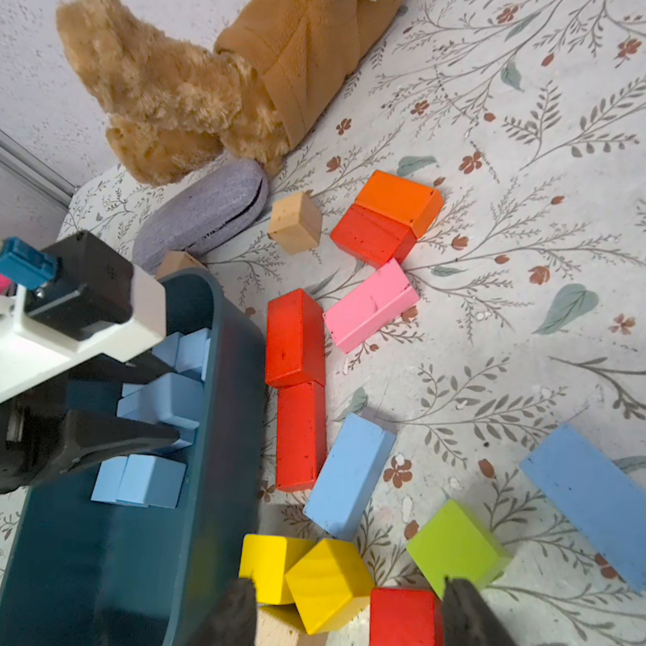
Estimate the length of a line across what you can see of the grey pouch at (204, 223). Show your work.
True size ≈ 6.0 cm
Edges: (180, 193), (221, 244)
Size in pixels = √((221 - 180)² + (244 - 193)²) = 65 px
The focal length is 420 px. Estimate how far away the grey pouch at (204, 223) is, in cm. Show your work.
Depth = focal length · true size / size in pixels = 420 · 6.0 / 65 = 38.8 cm
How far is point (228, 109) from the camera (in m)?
0.328
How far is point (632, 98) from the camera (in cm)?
24.6
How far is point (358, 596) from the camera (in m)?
0.198
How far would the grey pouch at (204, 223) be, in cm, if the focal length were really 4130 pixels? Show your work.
Depth = focal length · true size / size in pixels = 4130 · 6.0 / 65 = 381.2 cm
